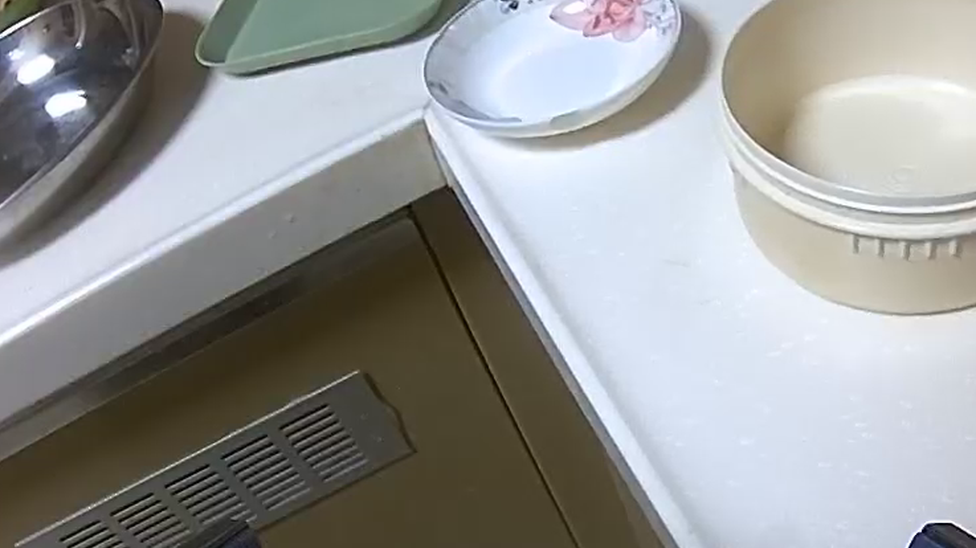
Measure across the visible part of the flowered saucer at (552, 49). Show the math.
Physical size ≈ 10.6 cm
Opposite edges: (424, 83), (682, 24)
Size in pixels = √((682 − 424)² + (83 − 24)²) = 265 px
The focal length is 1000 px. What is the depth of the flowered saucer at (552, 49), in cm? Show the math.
Depth = focal length × physical size / size in pixels = 1000 × 10.6 / 265 = 40.0 cm
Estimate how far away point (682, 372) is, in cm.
29.1
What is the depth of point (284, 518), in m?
0.560
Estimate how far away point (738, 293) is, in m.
0.307
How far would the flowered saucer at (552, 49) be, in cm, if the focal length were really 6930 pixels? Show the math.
Depth = focal length × physical size / size in pixels = 6930 × 10.6 / 265 = 277.2 cm
